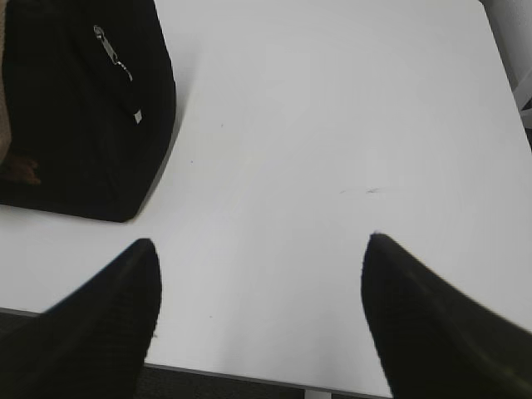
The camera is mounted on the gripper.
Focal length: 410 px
Query: Estimate the sideways and vertical offset of the black bag at 75,107 from the gripper's line of sight.
[A] 13 cm to the right, then 0 cm up
[B] 13 cm to the left, then 0 cm up
Result: [B] 13 cm to the left, then 0 cm up
Query: Estimate how much forward motion is left before the fingertips draw even with the black bag at 75,107.
[A] 31 cm
[B] 11 cm
[C] 7 cm
[D] 19 cm
Result: [D] 19 cm
